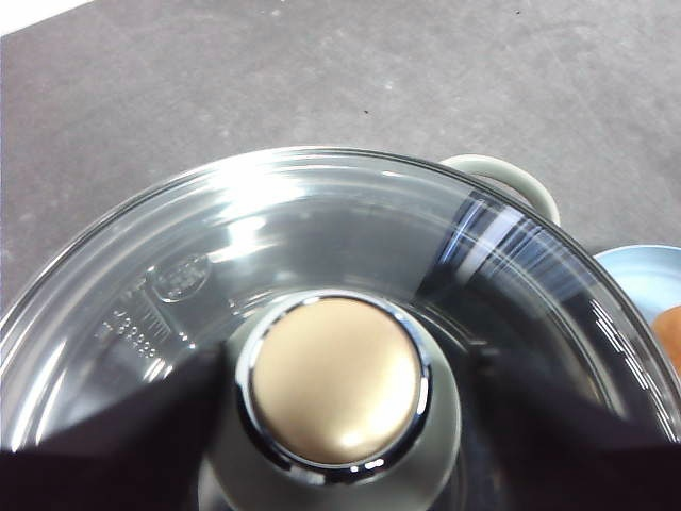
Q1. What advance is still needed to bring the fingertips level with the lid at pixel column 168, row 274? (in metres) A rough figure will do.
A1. 0.08 m.

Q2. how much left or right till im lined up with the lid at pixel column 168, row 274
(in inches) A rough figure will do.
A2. Left: 3 in.

